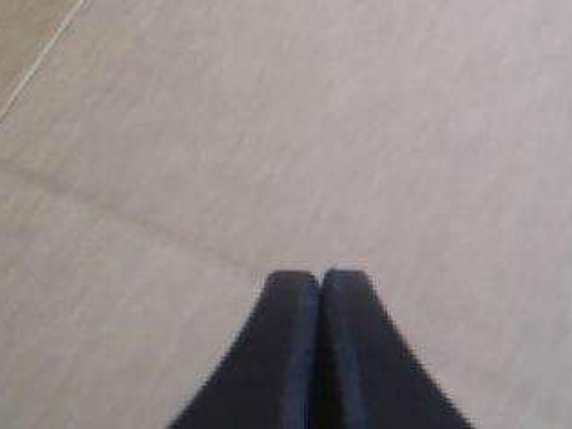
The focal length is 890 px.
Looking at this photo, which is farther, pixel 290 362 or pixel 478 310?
pixel 478 310

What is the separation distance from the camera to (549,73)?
0.907 ft

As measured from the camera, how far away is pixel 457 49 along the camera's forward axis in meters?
0.284

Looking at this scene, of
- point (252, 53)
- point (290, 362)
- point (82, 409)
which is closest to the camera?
point (290, 362)

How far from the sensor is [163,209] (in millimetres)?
262

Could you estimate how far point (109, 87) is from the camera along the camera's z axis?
0.284 metres

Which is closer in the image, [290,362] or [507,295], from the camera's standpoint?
[290,362]

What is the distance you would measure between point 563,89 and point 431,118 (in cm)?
4.3

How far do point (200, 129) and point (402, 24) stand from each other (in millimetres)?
76

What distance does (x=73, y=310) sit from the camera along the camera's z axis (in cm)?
24.8

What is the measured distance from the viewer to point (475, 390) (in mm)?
231

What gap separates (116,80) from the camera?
0.938 feet

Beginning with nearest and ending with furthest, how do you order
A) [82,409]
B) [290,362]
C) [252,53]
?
[290,362] → [82,409] → [252,53]

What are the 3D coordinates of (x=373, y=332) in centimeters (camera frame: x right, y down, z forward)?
(1.0, 1.3, 10.2)

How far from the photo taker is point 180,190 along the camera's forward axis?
0.264 meters

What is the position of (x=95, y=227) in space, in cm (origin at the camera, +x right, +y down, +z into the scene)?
(-5.5, 0.3, 26.0)

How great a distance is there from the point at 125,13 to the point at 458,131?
119 mm

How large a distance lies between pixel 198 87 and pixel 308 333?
19.1 cm

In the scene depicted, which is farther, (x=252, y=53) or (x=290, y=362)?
(x=252, y=53)

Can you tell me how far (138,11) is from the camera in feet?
0.982

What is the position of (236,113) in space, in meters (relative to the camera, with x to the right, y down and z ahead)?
(-0.016, -0.031, 0.277)

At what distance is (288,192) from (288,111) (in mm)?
29

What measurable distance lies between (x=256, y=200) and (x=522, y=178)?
3.04 inches
